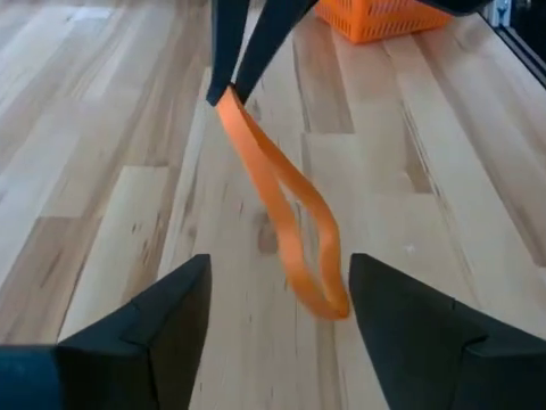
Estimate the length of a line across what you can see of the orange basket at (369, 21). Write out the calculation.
True size ≈ 13.6 cm
Edges: (325, 21), (448, 21)
Apparent size = 448 - 325 = 123 px
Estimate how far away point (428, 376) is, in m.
0.068
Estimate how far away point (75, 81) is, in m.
0.347
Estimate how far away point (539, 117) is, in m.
0.302
